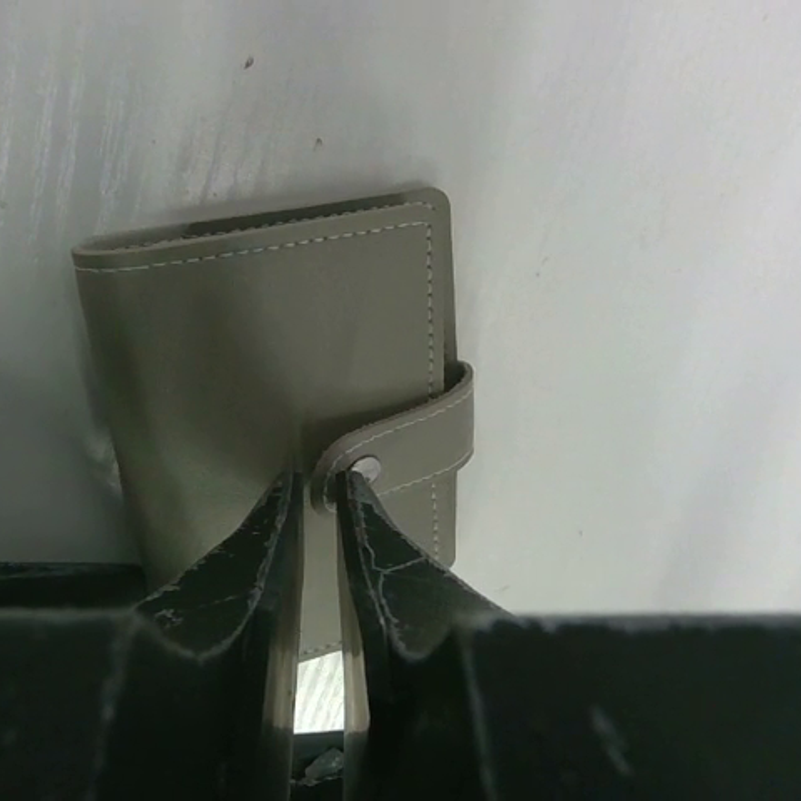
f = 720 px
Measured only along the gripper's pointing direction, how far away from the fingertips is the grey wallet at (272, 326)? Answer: 0.022 meters from the fingertips.
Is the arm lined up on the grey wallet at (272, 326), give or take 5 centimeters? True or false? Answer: true
